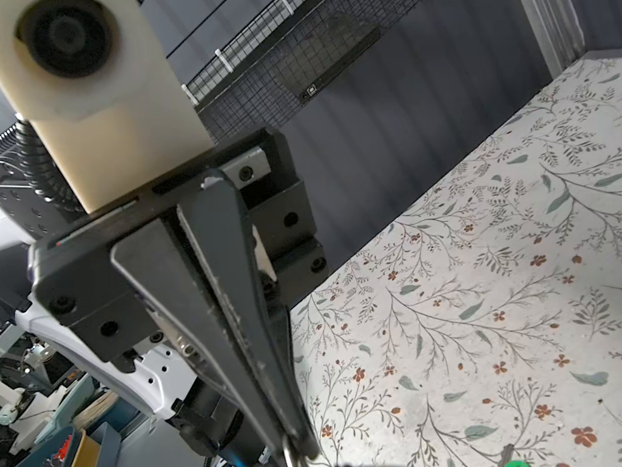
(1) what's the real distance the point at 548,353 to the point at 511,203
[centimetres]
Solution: Roughly 23.7cm.
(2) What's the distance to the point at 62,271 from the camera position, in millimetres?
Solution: The camera is 126mm from the point at 62,271.
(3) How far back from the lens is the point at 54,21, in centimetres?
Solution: It's roughly 8.8cm from the lens.
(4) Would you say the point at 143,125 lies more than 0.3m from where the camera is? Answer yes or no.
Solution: no
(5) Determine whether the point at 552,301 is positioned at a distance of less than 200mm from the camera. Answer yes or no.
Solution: no
